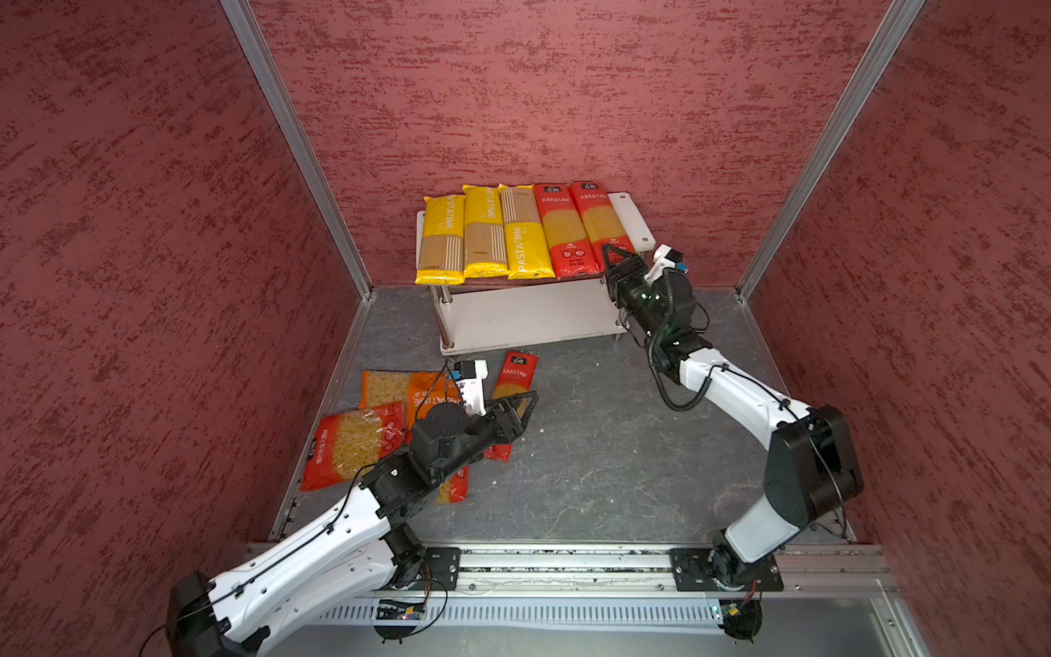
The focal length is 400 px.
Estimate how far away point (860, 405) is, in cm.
82.5
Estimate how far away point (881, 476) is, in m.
0.778
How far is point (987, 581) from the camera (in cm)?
59.4
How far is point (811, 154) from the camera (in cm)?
92.7
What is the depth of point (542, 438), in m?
0.929
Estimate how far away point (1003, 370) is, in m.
0.574
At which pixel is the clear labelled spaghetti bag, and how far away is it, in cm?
(571, 250), 78.3 cm
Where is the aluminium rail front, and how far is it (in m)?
(483, 570), 0.767 m
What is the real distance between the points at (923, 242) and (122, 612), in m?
1.363
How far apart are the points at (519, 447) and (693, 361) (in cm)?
47.1
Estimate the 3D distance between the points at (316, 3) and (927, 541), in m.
1.436
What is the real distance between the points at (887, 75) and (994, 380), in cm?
59.7
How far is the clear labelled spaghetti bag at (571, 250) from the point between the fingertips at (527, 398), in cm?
30.0
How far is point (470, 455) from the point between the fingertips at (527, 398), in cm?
15.3
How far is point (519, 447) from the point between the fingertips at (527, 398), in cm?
25.1
